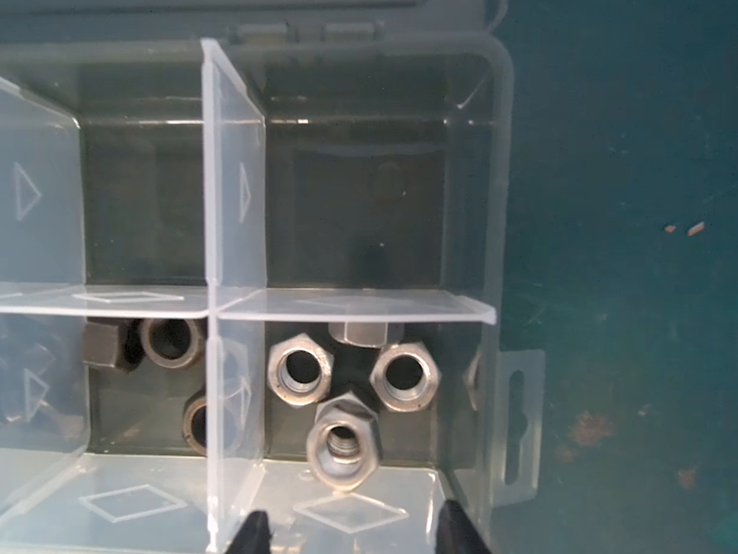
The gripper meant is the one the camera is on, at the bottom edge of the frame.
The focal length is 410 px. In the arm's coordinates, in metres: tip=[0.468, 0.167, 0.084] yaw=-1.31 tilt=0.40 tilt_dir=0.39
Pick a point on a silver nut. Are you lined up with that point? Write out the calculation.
Silver nut: pixel (342, 444)
Spot straight below the gripper: (356, 464)
Error right in the picture ≈ -0.005 m
Error up in the picture ≈ 0.003 m
Picture right, in the arm's axes = (cos(yaw), sin(yaw)) = (cos(-1.31), sin(-1.31)) = (0.258, -0.966)
Picture up, in the arm's axes = (-sin(yaw), cos(yaw)) = (0.966, 0.258)
Move = error right · picture right + error up · picture up = -0.005 · (0.258, -0.966) + 0.003 · (0.966, 0.258) = (0.002, 0.006) m
Target = tip + move = (0.468, 0.167) + (0.002, 0.006) = (0.470, 0.173) m
Length of the move = √(0.002² + 0.006²) = 0.006 m
Lined up (within 0.02 m)? 0.006 < 0.02, so yes
